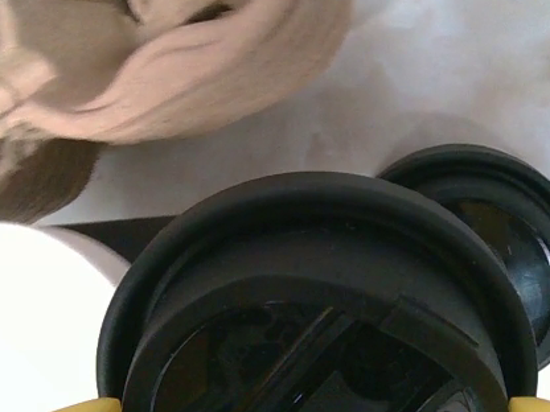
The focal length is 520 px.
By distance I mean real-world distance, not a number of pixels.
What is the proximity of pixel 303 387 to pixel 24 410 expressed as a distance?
9.6cm

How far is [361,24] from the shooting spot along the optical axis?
0.208m

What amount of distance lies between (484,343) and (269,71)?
0.303 feet

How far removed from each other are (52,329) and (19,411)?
1.10 inches

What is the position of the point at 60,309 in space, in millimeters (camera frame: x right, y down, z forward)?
(-55, 27, 137)

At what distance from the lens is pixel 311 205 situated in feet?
0.301

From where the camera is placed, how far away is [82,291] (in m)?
0.134

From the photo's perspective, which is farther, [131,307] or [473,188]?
[473,188]

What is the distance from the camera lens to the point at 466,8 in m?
0.195

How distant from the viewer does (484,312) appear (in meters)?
0.093

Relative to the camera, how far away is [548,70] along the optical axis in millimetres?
189

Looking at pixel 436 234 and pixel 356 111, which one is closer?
pixel 436 234

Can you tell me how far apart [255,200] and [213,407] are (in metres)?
0.037

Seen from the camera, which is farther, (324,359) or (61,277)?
(61,277)

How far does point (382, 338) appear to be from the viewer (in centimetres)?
8.2

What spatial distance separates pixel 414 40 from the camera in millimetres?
203

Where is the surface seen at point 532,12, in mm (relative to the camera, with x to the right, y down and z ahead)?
(95, -72, 188)

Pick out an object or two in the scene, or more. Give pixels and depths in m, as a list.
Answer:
- round black plastic lid (312, 342): 0.084 m
